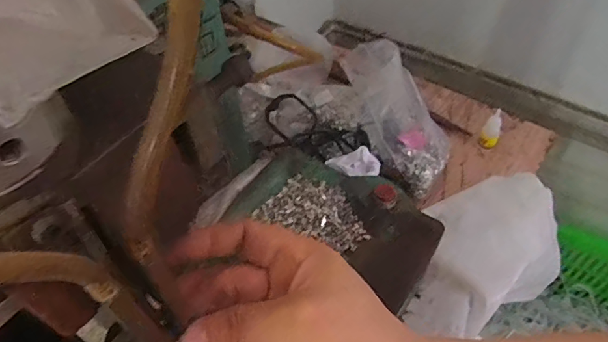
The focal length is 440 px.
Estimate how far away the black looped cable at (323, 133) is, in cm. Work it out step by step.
Edge pixels: (264, 118), (369, 141)
Real size: about 15.5 cm
Size in the image = sqrt((369 - 264)^2 + (141 - 118)^2) = 107 px
Depth = focal length * real size / size in the image = 440 * 15.5 / 107 = 63.7 cm
